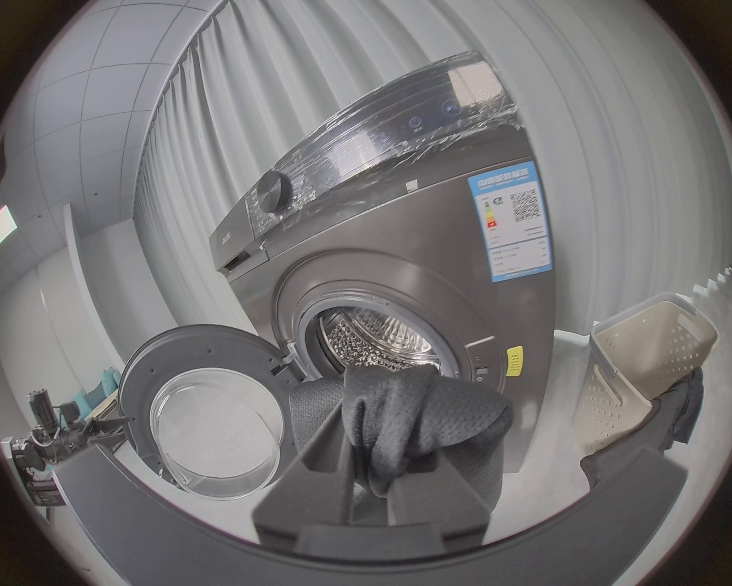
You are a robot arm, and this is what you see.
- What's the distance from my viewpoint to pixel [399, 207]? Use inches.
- 8.0 in
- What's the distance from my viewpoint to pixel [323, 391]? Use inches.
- 4.3 in
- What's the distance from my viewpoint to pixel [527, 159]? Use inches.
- 5.2 in
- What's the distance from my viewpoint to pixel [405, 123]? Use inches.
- 6.1 in
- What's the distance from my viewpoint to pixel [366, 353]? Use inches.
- 22.8 in
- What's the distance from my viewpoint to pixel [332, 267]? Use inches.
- 11.3 in
